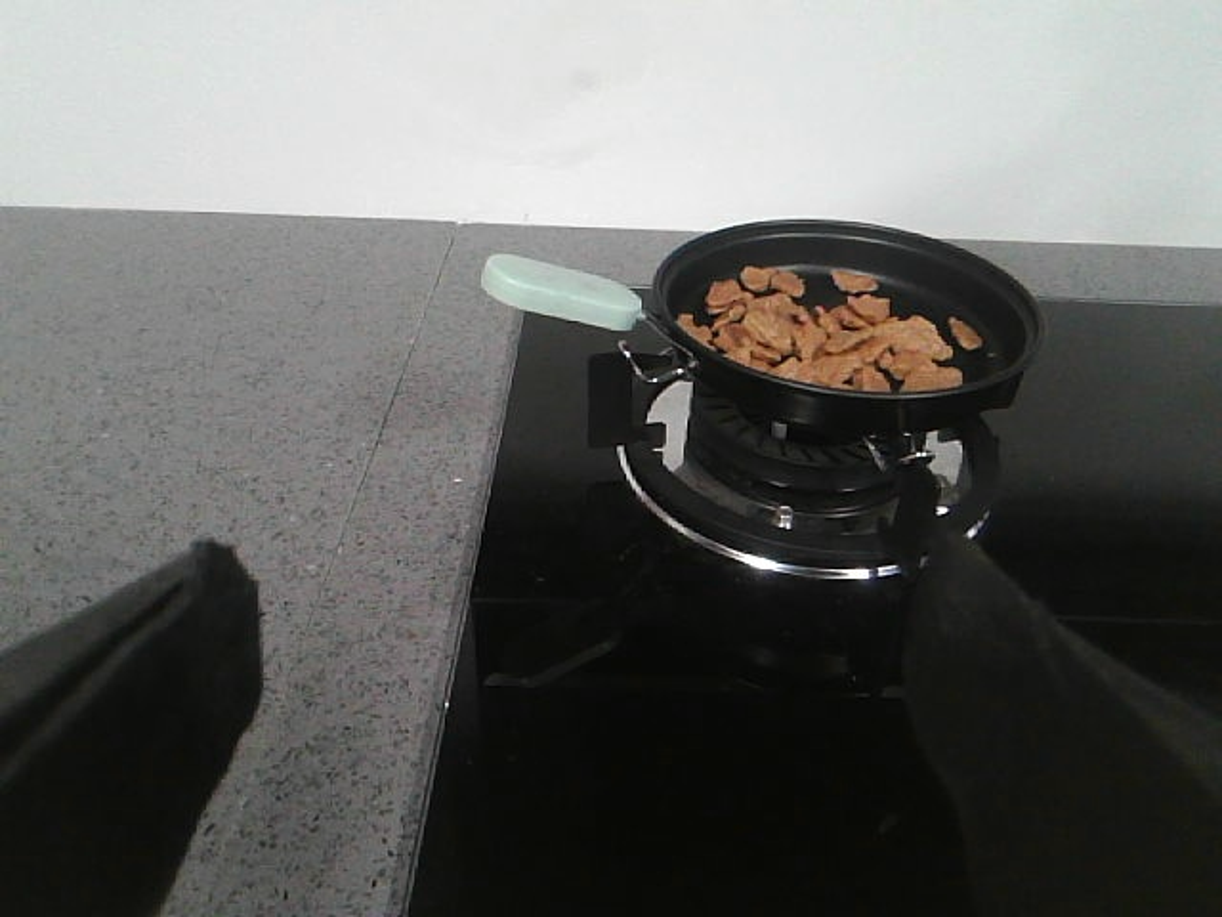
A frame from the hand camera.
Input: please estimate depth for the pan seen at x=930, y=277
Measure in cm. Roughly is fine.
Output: Approx. 45 cm
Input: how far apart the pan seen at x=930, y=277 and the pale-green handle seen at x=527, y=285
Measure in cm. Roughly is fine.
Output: Approx. 21 cm
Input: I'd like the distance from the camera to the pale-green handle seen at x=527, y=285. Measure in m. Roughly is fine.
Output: Approx. 0.35 m
